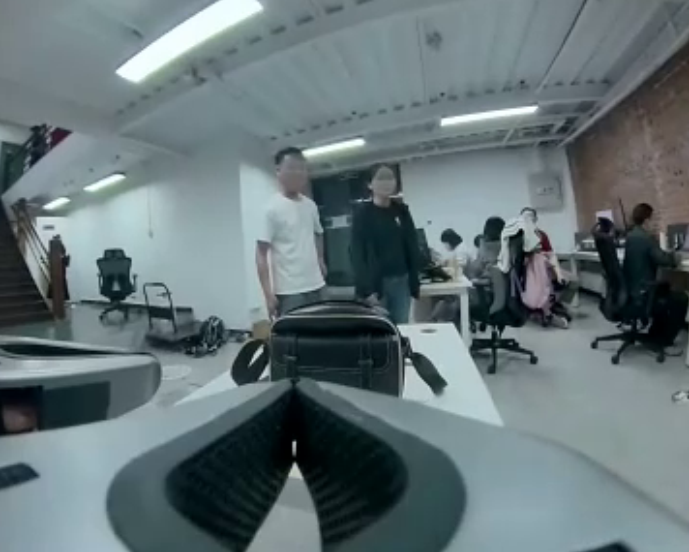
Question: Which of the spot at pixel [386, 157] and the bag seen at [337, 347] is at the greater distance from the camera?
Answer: the spot at pixel [386, 157]

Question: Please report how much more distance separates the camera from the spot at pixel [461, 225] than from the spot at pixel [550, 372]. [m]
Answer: 2.6 m

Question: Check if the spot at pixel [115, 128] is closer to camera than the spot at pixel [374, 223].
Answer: nope

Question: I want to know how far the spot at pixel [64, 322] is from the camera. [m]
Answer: 3.3 m

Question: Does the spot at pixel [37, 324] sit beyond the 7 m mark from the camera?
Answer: nope

